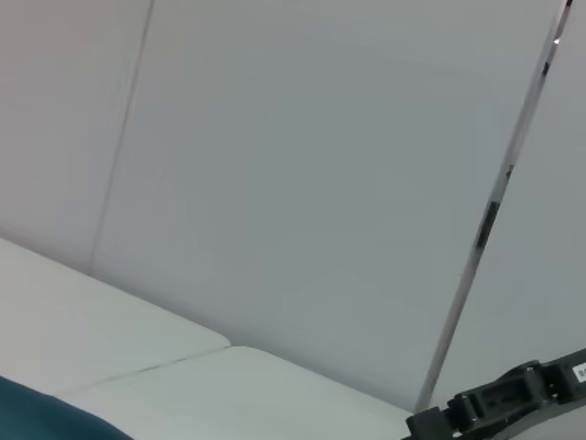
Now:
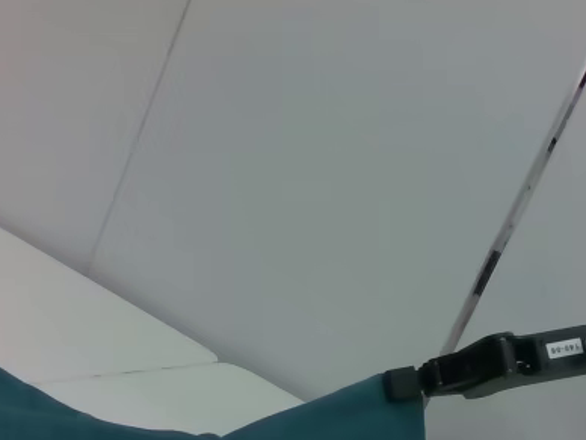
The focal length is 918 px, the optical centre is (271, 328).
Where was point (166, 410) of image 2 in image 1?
[186, 406]
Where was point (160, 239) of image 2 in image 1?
[159, 230]
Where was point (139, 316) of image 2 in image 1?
[148, 310]
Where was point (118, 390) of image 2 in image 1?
[136, 392]
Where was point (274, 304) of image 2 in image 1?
[279, 282]
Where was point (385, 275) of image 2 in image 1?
[387, 241]
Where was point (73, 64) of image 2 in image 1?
[49, 63]
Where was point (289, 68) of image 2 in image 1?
[266, 43]
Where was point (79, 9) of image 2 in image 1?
[48, 7]
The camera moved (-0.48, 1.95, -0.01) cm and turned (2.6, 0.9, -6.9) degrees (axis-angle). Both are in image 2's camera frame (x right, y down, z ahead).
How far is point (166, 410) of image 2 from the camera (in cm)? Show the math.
In image 1: (186, 406)
Lens distortion: small
Without the rotation = (186, 406) rotated by (-2.6, -0.9, 6.9) degrees = (160, 436)
Shift in y = 436 - 410 = 26 px
Pixels from centre = 436 - 328 = 108 px
Depth = (focal length × move down - pixels from centre × move ahead) / shift = (918 × 1.95 - 108 × (-0.01)) / 26 = (1790.1 - (-1.08)) / 26 = 1791.18 / 26 = 68.9 cm
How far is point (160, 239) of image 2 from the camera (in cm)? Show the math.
In image 1: (159, 230)
Lens distortion: small
Without the rotation = (159, 230) rotated by (-2.6, -0.9, 6.9) degrees = (155, 258)
Shift in y = 258 - 239 = 19 px
Pixels from centre = 258 - 328 = -70 px
Depth = (focal length × move down - pixels from centre × move ahead) / shift = (918 × 1.95 - (-70) × (-0.01)) / 19 = (1790.1 - 0.7) / 19 = 1789.4 / 19 = 94.2 cm
